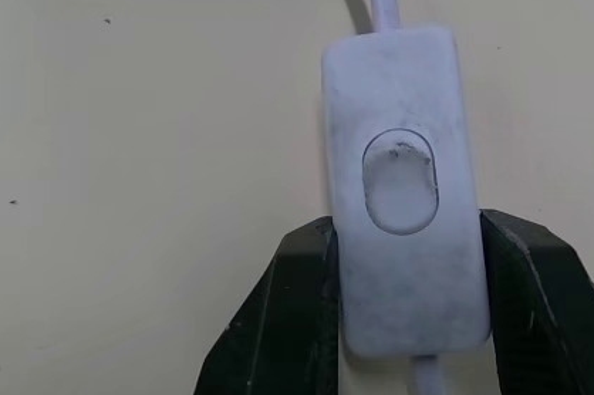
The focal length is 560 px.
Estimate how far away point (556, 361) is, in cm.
6.4
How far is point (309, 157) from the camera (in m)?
0.112
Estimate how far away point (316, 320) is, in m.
0.069
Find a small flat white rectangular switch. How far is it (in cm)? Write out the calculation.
Position in the image: (404, 206)
Endpoints: (386, 32), (420, 355)
Size in the image = sqrt((420 - 386)**2 + (355 - 32)**2) = 325 px
Real size ~ 5.2 cm
Distance = focal length * real size / size in the image = 560 * 5.2 / 325 = 9.0 cm
